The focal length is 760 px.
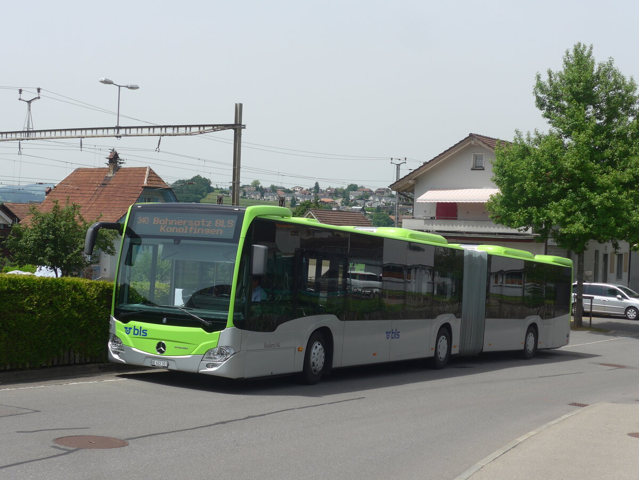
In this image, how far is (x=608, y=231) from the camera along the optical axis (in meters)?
30.8

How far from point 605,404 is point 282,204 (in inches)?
345

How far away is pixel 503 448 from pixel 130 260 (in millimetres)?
6671

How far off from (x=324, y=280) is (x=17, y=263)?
111ft

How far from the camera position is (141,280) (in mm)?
12000

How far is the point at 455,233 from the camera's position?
164 ft

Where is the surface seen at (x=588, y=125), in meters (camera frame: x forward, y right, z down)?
(31.52, 11.19, -4.75)

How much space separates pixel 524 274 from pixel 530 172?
37.9ft

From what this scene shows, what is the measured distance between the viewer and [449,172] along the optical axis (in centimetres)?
5156

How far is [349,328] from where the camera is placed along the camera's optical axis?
45.9 ft

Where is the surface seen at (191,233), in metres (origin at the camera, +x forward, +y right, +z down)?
(11.79, -1.98, -0.10)

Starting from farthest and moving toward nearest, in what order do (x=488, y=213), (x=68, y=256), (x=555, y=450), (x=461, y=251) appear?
(x=488, y=213) → (x=68, y=256) → (x=461, y=251) → (x=555, y=450)

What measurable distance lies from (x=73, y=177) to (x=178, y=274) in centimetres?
5585

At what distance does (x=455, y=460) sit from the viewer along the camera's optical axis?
8.08 meters

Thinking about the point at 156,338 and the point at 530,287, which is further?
the point at 530,287

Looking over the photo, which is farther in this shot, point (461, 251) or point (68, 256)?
point (68, 256)

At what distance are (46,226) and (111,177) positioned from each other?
20.0m

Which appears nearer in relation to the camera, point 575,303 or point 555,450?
point 555,450

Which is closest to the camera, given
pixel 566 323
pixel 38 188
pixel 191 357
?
pixel 191 357

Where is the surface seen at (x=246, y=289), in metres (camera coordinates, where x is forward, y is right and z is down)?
(11.41, -1.10, 0.75)

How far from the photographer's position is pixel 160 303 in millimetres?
11727

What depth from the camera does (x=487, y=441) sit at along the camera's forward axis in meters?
9.25

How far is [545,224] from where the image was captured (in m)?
32.6
